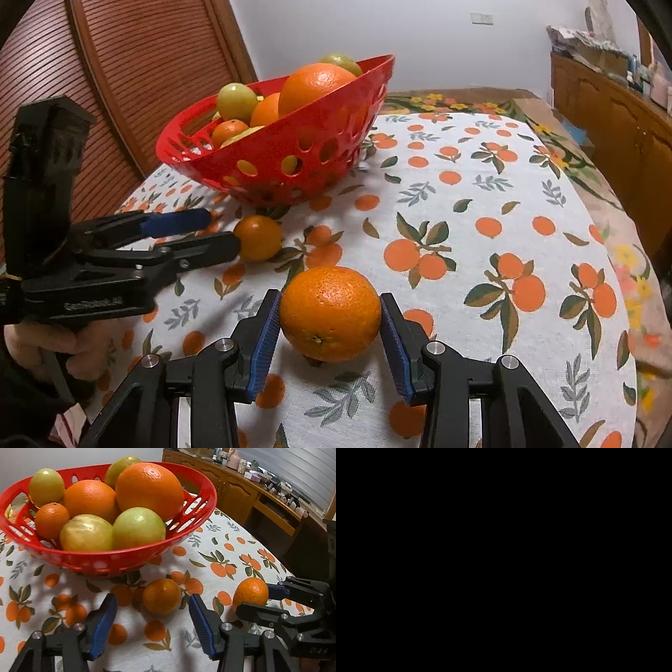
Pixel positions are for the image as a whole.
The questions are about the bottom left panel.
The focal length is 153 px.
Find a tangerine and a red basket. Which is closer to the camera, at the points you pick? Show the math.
Tangerine: at (162, 596), depth: about 13.0 cm
Red basket: at (106, 561), depth: about 8.5 cm
Comparison: 8.5 < 13.0
Closer: red basket
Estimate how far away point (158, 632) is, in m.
0.13
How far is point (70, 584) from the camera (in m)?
0.16
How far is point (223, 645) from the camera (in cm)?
6.4
